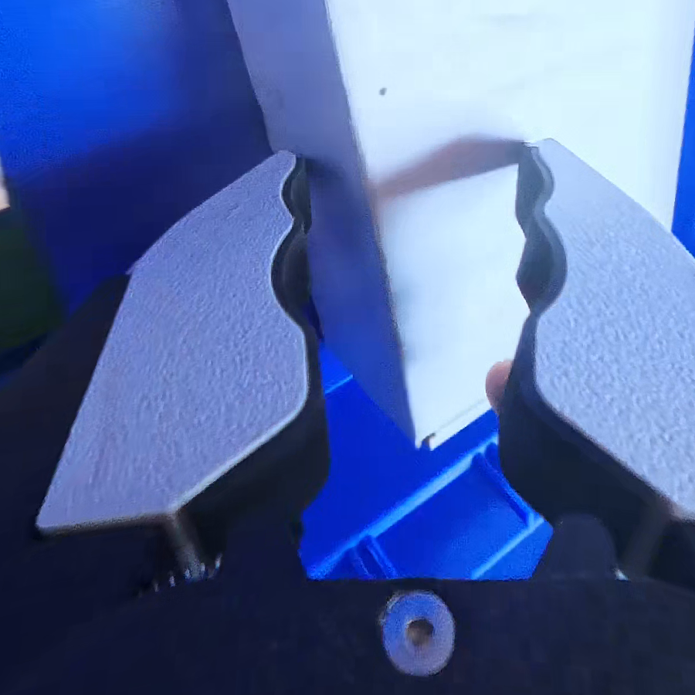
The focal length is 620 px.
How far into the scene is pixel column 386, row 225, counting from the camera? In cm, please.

12.3

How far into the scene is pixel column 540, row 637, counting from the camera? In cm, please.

5.5

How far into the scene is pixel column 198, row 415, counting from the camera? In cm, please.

7.8

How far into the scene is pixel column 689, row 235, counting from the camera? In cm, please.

20.5

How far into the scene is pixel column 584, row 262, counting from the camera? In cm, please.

9.1

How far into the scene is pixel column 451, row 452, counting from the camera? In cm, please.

20.8

